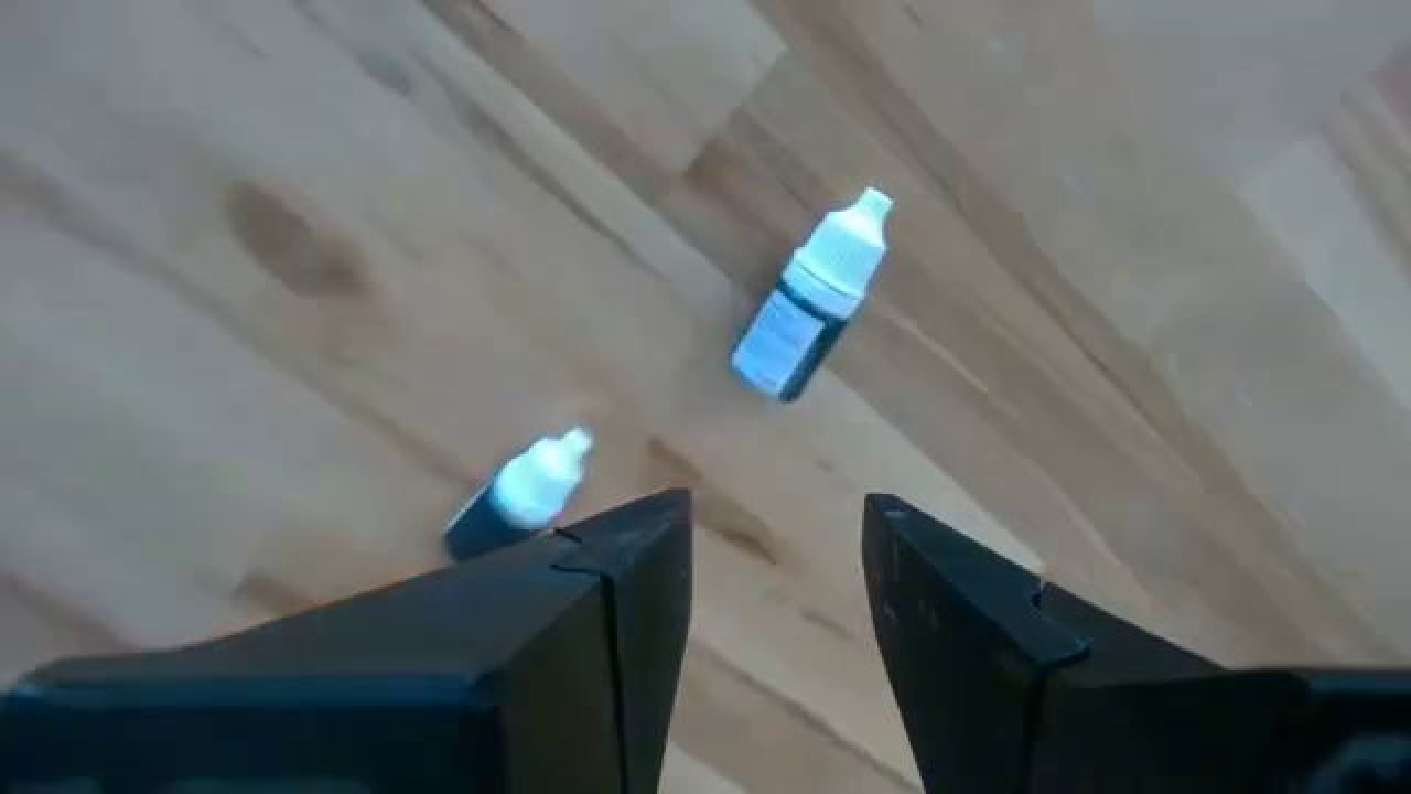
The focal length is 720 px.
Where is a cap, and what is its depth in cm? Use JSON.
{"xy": [536, 481], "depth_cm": 17.3}
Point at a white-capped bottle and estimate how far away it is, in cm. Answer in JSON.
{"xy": [816, 298], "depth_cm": 14.8}
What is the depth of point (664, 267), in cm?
16.3
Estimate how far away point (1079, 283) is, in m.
0.159
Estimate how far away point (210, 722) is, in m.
0.036
